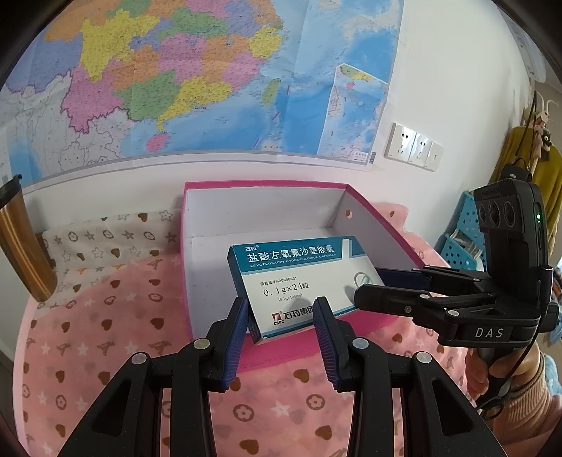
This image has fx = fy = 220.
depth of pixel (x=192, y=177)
I'd estimate 0.316 m.

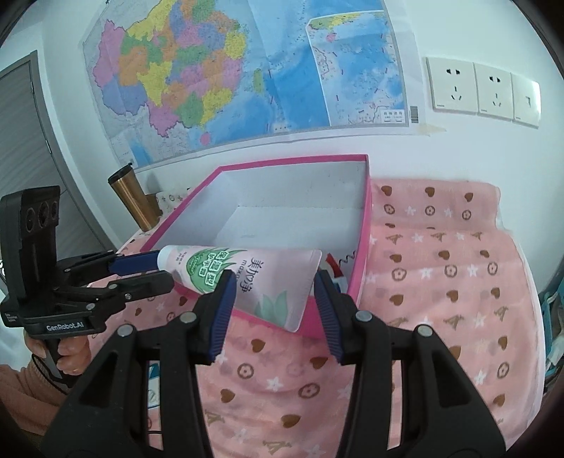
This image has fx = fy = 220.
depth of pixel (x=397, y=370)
I'd estimate 0.154 m.

